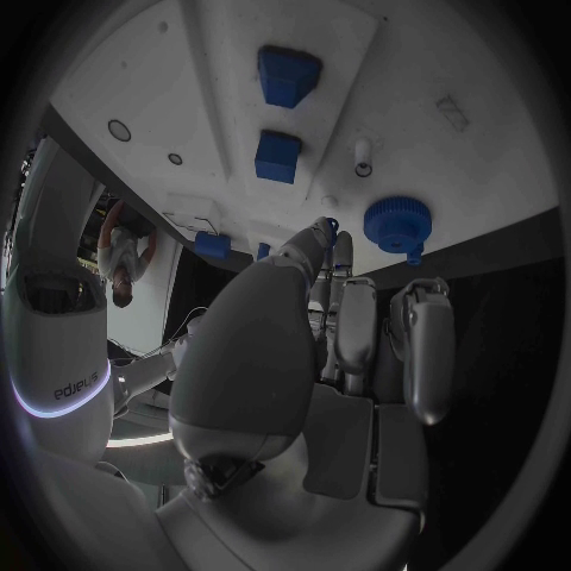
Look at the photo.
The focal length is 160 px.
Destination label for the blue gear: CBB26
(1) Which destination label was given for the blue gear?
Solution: The blue gear's destination label is CBB26.
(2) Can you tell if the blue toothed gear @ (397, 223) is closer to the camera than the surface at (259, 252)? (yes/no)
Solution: yes
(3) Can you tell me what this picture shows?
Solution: A grey robotic hand is reaching toward a pale surface that holds several blue parts, including a toothed gear and some blocks, with a person visible upside down in the background.
